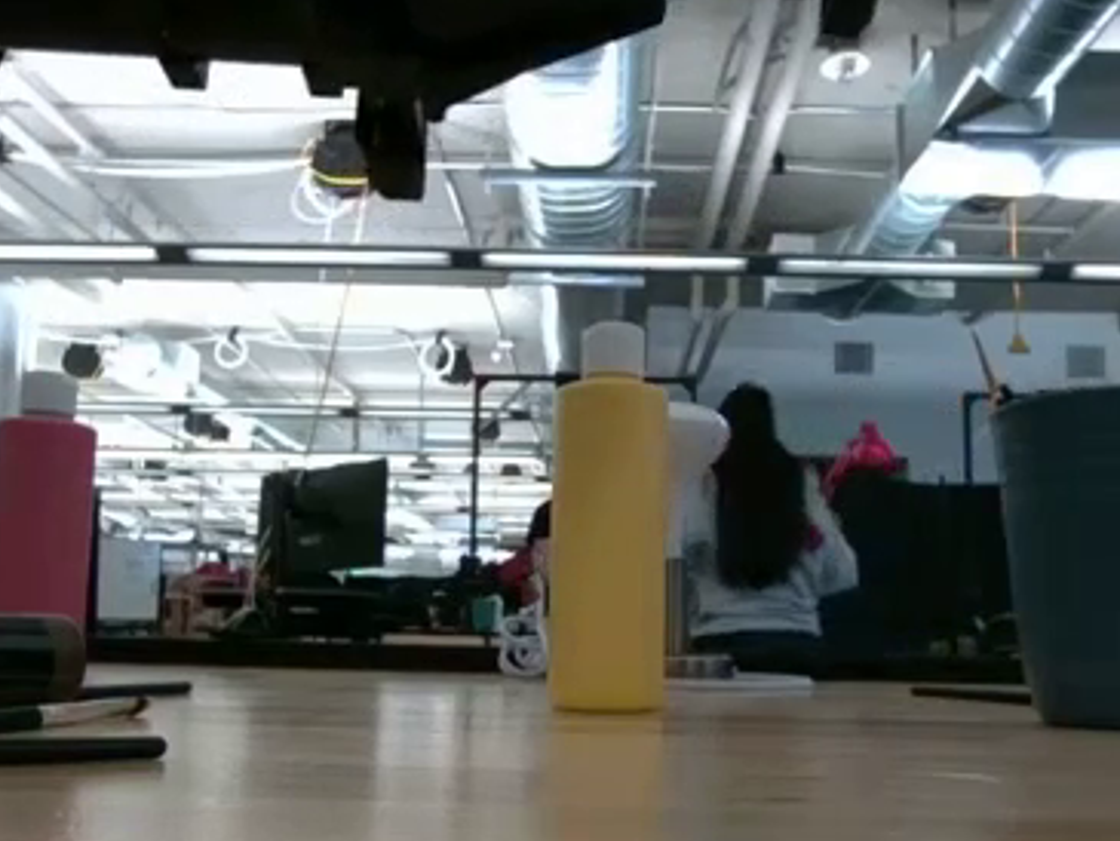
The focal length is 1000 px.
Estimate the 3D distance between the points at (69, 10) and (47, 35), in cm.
1.4
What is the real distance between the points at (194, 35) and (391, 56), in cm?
5.5
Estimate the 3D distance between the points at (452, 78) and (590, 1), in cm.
4.6
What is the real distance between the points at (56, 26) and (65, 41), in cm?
0.7
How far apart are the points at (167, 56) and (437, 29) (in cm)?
8.2
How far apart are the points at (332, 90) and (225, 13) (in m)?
0.04
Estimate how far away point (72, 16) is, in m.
0.27
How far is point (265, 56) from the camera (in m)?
0.29
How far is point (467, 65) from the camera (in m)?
0.29
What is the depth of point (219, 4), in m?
0.27
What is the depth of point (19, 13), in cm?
27.4
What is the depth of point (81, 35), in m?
0.28
